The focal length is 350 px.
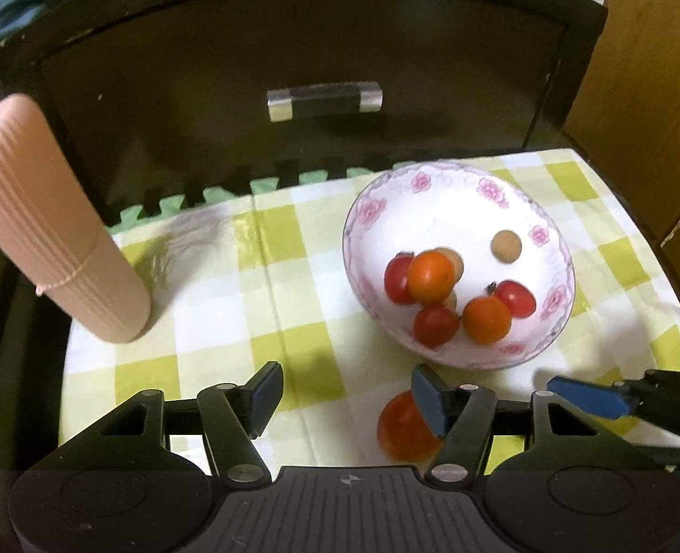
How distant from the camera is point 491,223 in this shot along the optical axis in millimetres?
280

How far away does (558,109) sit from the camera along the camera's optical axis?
0.288 m

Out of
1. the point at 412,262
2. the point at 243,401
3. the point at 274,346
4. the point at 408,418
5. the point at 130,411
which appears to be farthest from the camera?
the point at 274,346

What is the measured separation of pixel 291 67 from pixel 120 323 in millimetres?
224

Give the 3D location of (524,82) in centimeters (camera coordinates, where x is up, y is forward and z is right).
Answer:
(19.1, 26.2, 17.6)

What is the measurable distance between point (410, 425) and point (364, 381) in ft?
0.175

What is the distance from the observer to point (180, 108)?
0.765 ft

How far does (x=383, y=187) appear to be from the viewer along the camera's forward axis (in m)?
0.272

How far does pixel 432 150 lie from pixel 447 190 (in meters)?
0.062

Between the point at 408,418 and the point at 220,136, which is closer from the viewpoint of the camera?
the point at 408,418

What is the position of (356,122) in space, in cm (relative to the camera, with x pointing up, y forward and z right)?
(13.6, 28.4, 1.4)

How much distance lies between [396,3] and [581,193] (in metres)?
0.280

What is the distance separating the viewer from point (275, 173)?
312 mm

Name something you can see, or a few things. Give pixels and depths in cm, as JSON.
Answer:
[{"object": "metal handle", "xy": [325, 101], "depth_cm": 24.3}, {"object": "ribbed pink cup", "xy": [59, 237], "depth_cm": 13.2}]

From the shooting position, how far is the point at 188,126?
24.8 centimetres

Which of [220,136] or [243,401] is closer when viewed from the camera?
[243,401]

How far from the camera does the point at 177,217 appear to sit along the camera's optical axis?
0.289m

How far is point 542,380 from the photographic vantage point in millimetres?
217
